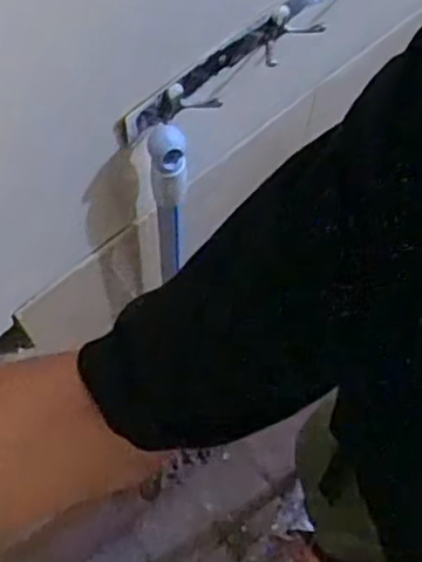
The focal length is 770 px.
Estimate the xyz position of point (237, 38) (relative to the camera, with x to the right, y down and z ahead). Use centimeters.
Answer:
(1.9, -17.1, 53.3)

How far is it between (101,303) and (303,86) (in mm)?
268

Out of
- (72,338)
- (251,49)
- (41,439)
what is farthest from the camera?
(72,338)

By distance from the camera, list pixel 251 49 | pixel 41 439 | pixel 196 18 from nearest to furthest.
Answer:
pixel 41 439 < pixel 196 18 < pixel 251 49

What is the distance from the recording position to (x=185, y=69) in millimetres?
516

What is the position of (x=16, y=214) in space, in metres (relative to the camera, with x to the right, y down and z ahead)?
(-0.136, -0.046, 0.528)

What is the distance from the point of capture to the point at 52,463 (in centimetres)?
38.9

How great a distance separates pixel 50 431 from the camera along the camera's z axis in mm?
382

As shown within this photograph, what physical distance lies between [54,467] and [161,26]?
0.865 ft

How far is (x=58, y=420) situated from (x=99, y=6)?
0.749 ft

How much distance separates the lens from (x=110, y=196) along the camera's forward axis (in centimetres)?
57.5

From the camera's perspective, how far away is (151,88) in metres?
0.503

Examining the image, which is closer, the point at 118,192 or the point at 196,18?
the point at 196,18

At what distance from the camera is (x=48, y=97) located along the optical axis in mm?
466

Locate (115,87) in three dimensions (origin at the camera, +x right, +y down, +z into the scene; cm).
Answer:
(-6.1, -12.5, 48.6)

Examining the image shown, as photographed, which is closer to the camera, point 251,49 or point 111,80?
point 111,80

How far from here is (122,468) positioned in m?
0.411

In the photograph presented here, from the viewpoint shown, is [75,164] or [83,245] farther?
[83,245]

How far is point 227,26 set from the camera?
51.2cm

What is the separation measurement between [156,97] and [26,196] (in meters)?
0.112

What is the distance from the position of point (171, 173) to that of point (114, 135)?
0.052 meters

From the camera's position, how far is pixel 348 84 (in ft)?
2.383
